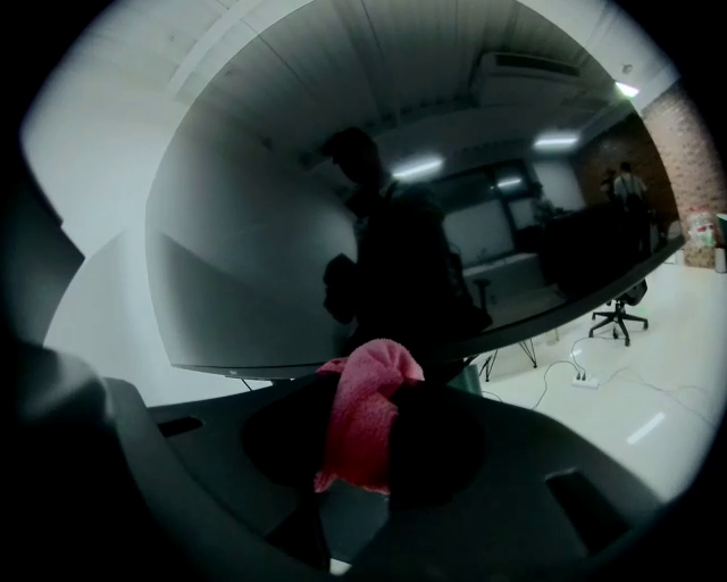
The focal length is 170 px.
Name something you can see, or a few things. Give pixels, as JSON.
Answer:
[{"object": "screen", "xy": [297, 263]}, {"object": "bunched cloth", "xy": [358, 438]}, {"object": "power strip", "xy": [585, 383]}]

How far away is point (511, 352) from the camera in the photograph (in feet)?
4.17

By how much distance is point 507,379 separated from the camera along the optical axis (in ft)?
3.54
